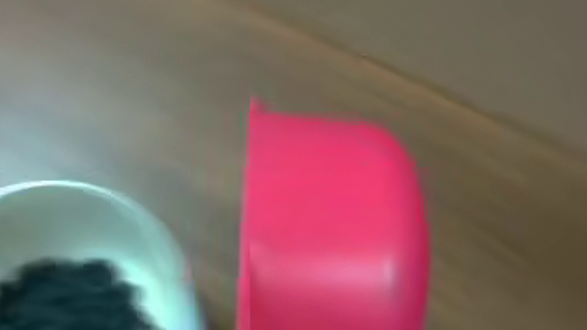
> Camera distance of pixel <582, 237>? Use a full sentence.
Relative to the camera, pixel <582, 237> sits at a depth of 43.0cm.
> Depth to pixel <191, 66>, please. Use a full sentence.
The range from the camera to pixel <191, 66> is 49.9cm.
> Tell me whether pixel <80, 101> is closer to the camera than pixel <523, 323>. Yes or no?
No
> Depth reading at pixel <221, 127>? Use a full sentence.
Pixel <221, 127> has a depth from the camera of 46.7cm.
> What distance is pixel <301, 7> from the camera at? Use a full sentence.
Pixel <301, 7> is at a depth of 51.0cm.
